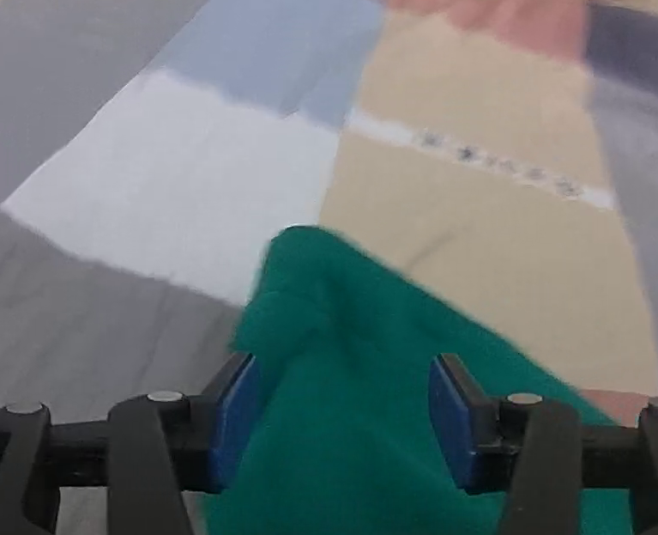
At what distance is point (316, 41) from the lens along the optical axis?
556mm

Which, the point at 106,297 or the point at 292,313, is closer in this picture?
the point at 292,313

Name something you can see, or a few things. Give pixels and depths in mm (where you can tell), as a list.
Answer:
- patchwork bedspread (90, 127): 391 mm
- green garment (347, 428)

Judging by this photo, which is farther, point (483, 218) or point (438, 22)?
point (438, 22)

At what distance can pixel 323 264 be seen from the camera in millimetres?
230

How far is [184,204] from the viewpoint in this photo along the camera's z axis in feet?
1.198

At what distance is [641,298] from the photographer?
0.418m

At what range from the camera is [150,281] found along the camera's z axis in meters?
0.319

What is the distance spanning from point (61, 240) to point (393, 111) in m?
0.295

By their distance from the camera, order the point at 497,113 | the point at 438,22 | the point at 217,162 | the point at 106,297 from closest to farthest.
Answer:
1. the point at 106,297
2. the point at 217,162
3. the point at 497,113
4. the point at 438,22

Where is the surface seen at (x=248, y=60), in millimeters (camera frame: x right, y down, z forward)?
(-66, -167, 504)

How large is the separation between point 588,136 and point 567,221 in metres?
0.166

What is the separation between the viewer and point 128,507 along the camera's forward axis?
0.073 metres

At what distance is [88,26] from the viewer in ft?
1.572

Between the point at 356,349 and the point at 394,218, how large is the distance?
0.208m

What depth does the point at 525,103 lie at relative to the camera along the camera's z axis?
1.924 feet

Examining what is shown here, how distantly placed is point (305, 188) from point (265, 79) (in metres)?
0.132

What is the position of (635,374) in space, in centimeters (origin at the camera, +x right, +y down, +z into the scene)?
(18.6, 6.8, 35.9)
